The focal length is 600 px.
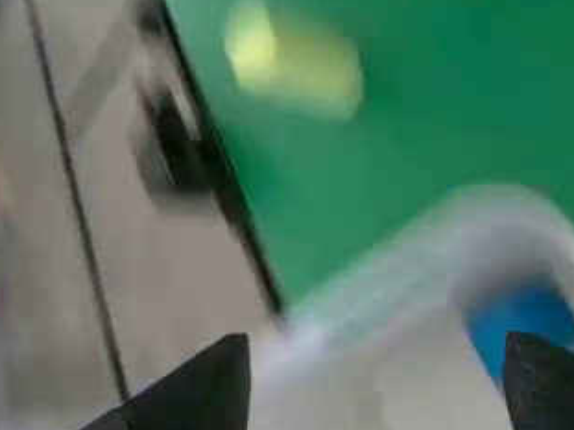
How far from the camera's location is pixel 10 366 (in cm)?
253.6

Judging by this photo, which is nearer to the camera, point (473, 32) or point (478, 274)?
point (478, 274)

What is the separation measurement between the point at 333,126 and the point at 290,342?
14.0 centimetres

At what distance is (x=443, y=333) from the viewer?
245 mm

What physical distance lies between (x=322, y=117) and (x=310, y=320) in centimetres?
14.8

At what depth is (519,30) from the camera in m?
0.24

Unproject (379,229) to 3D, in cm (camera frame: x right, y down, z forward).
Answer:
(4.4, 0.7, 28.3)

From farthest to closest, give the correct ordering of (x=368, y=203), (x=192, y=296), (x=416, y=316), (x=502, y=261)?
(x=192, y=296)
(x=368, y=203)
(x=416, y=316)
(x=502, y=261)

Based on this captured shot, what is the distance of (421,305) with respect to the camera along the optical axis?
0.22 meters

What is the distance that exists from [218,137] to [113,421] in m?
0.32

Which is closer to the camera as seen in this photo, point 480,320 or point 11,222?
point 480,320

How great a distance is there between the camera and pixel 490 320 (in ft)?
0.69

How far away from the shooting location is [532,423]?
89 mm

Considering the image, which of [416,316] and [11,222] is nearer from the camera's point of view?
[416,316]

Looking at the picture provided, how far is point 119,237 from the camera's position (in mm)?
1994

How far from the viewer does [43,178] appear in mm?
2434

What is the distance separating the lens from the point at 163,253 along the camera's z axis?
1808mm

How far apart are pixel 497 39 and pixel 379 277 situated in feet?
0.41

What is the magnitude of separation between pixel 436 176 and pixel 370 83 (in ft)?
0.20

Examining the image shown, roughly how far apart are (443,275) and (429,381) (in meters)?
0.07

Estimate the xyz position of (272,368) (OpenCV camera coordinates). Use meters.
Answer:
(-0.005, 0.056, 0.214)

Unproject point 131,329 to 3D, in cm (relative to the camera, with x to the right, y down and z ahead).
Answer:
(-49.2, 36.7, 190.9)

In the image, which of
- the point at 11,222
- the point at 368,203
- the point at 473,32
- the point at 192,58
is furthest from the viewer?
the point at 11,222
